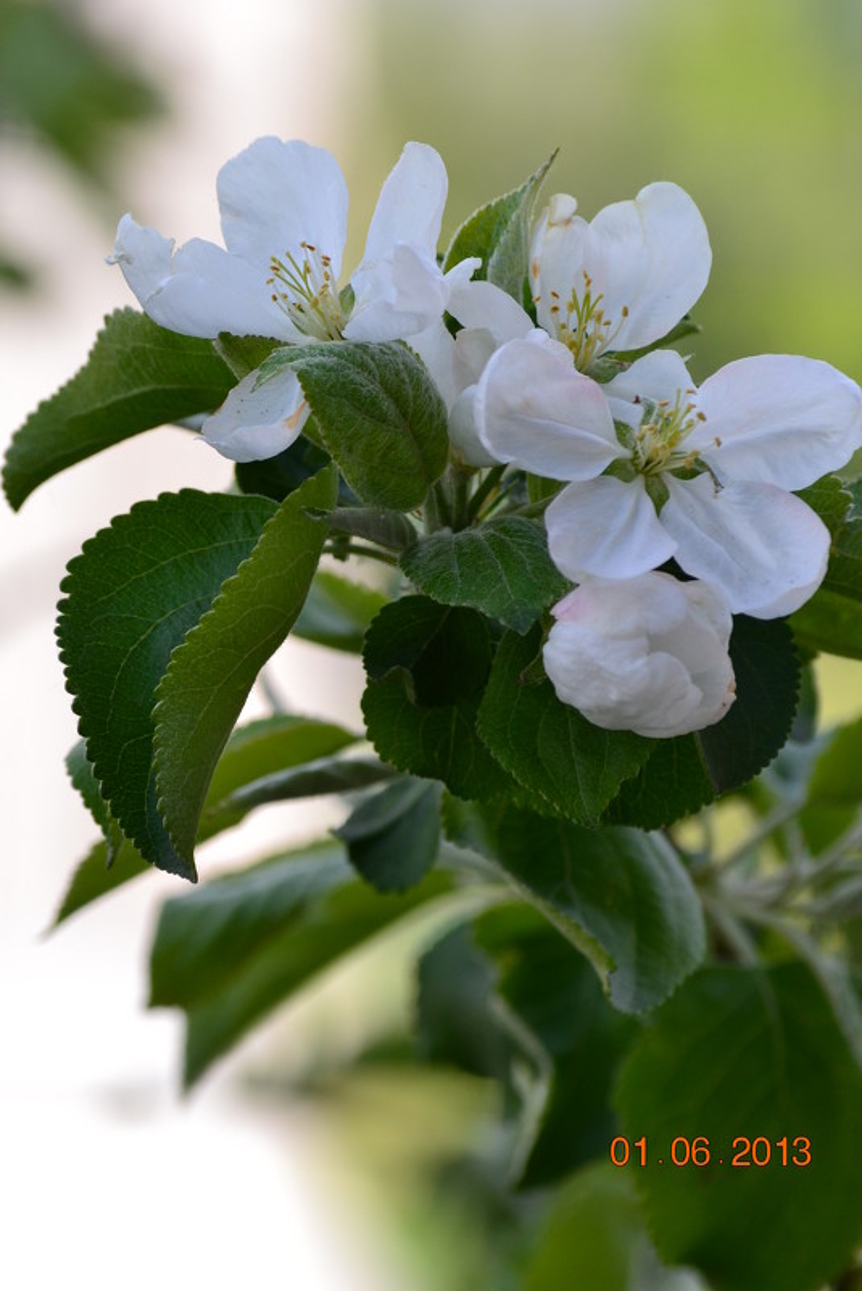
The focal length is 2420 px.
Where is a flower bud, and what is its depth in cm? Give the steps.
Pixel: (643, 655)
Endpoints: (547, 642), (732, 668)
Size in the image = √((732 − 547)² + (668 − 642)²) = 187 px
True size ≈ 2.2 cm
Distance = focal length × true size ÷ size in the image = 2420 × 2.2 ÷ 187 = 28.5 cm
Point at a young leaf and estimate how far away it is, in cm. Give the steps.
Pixel: (231, 656)
Endpoints: (160, 811), (327, 466)
Size in the image = √((327 − 160)² + (811 − 466)²) = 383 px
True size ≈ 4.6 cm
Distance = focal length × true size ÷ size in the image = 2420 × 4.6 ÷ 383 = 29.1 cm
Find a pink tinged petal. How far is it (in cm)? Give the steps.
Pixel: (748, 543)
Endpoints: (669, 498), (819, 584)
Size in the image = √((819 − 669)² + (584 − 498)²) = 173 px
True size ≈ 2.1 cm
Distance = focal length × true size ÷ size in the image = 2420 × 2.1 ÷ 173 = 29.4 cm
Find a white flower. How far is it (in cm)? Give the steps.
Pixel: (295, 273)
Endpoints: (173, 331), (447, 186)
Size in the image = √((447 − 173)² + (331 − 186)²) = 310 px
True size ≈ 4.0 cm
Distance = focal length × true size ÷ size in the image = 2420 × 4.0 ÷ 310 = 31.2 cm
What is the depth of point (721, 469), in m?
0.305
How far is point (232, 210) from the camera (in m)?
0.323
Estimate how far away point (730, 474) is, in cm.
30.4
